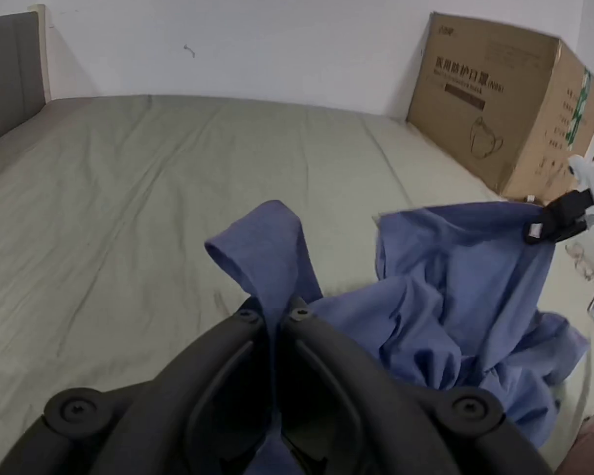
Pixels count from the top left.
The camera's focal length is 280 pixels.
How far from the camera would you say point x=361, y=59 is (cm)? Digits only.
89.8
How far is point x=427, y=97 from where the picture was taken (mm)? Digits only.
958
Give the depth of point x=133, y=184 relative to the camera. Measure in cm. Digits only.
42.6
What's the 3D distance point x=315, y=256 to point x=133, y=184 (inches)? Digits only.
13.2
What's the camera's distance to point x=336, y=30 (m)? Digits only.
0.806
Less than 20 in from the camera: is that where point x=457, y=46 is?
No
